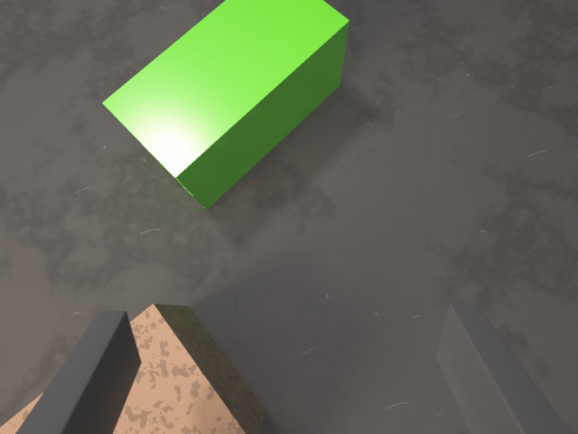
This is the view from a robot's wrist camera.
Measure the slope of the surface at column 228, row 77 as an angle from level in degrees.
0
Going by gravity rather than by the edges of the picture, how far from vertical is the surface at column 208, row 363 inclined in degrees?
0
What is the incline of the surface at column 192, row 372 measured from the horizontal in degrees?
0
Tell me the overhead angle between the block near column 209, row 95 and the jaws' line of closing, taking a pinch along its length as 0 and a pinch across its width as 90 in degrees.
44
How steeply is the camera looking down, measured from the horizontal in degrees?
75
